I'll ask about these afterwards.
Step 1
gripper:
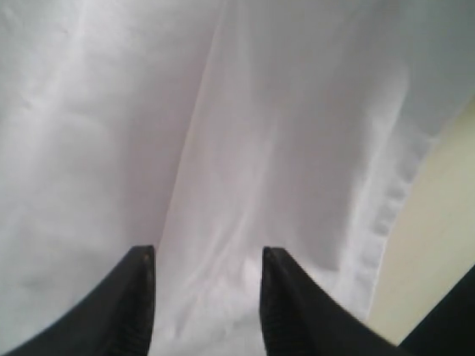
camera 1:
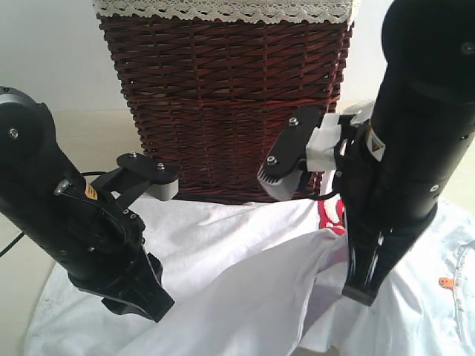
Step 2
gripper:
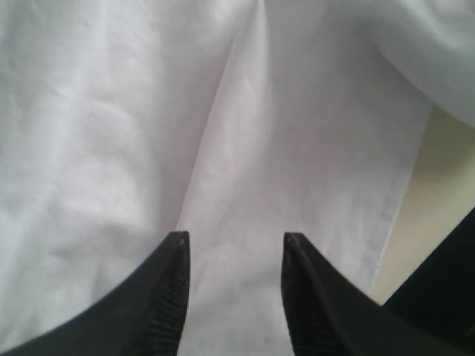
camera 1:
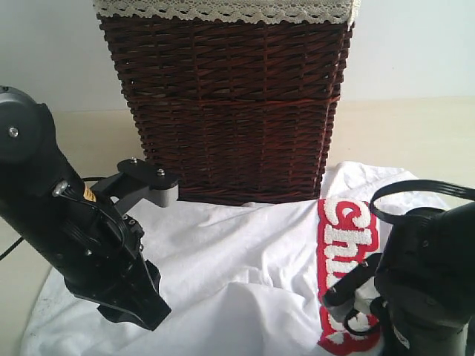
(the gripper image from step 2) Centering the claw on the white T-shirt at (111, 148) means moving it 6.9 cm to the left and 0.9 cm up.
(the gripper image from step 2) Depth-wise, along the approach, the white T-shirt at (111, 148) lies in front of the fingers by 8.6 cm.
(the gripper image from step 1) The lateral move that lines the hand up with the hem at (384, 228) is 9.8 cm to the right.
